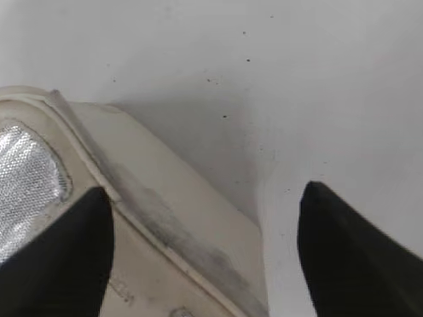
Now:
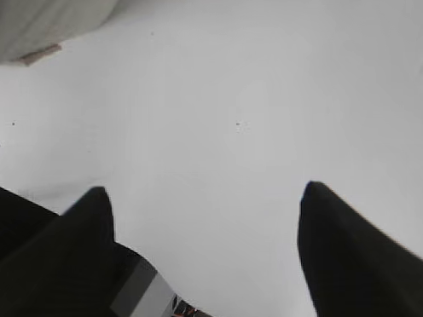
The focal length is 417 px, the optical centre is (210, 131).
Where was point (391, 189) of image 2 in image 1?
out of view
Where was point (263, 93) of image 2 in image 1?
out of view
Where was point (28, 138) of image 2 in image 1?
out of view
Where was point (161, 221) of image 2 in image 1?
out of view
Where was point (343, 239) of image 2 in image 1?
on the gripper
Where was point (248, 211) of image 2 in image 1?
out of view
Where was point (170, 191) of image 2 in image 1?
out of view
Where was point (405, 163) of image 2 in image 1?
out of view
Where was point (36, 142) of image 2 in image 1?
out of view
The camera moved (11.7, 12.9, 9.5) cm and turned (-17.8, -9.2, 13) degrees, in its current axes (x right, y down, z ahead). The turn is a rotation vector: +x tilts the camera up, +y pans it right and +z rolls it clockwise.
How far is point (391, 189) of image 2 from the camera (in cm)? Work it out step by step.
Match in image 1: out of view, so can't triangulate
Depth ~ 25.7 cm
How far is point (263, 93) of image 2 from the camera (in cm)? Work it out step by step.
Match in image 1: out of view, so can't triangulate
Depth ~ 25.1 cm
